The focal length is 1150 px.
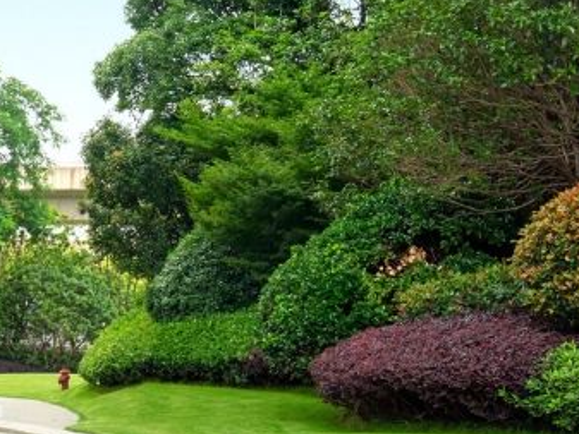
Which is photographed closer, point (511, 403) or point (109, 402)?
point (511, 403)

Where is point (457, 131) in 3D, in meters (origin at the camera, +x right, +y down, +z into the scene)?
(2.27, -1.18, 16.19)

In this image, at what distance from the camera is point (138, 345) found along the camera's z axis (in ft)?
70.3

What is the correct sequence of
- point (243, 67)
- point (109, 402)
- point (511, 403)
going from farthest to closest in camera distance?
point (243, 67) → point (109, 402) → point (511, 403)

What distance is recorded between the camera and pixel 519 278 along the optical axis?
1402 cm

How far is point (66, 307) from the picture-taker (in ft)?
132

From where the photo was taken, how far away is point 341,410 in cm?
1571

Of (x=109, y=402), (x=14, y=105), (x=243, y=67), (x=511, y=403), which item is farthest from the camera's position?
(x=14, y=105)

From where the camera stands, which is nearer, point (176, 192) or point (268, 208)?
point (268, 208)

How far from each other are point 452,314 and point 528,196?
3.47 meters

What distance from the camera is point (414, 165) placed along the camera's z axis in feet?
53.4

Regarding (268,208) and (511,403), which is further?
(268,208)

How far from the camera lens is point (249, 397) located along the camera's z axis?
18175 mm

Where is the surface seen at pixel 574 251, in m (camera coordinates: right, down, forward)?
(3.06, 0.37, 13.05)

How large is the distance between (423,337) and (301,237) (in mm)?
7710

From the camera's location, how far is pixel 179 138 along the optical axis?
2374 cm

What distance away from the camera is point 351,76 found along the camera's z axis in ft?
56.6

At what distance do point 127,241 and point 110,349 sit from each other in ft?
30.6

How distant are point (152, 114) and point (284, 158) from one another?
33.4 ft

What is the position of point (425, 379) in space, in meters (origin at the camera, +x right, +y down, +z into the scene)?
(1.48, 1.81, 13.14)

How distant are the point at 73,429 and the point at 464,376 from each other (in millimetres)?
4797

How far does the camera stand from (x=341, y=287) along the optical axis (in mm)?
16870

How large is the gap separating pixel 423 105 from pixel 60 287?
26.6 meters
